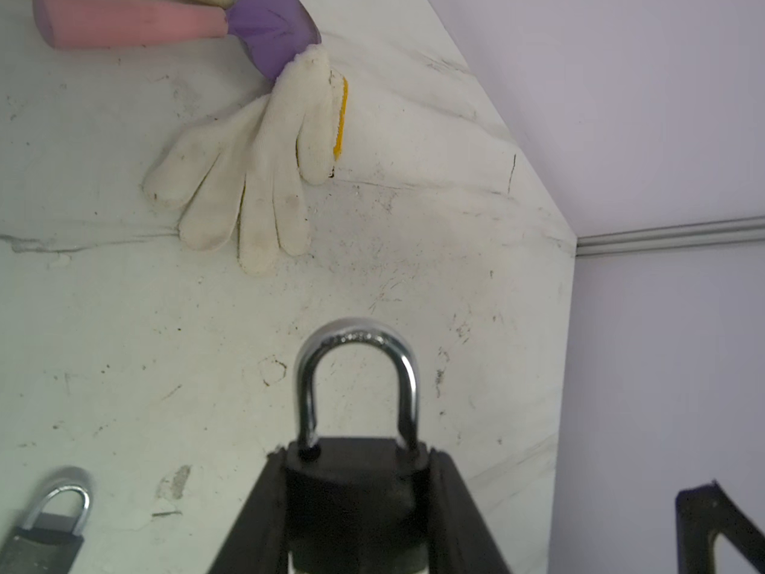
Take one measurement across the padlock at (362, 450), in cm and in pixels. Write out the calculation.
Real size ~ 3.2 cm
Opposite edges: (287, 450), (428, 450)
Size in pixels = 428 - 287 = 141 px
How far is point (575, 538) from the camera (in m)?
0.625
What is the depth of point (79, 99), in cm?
23.2
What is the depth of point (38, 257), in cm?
21.2
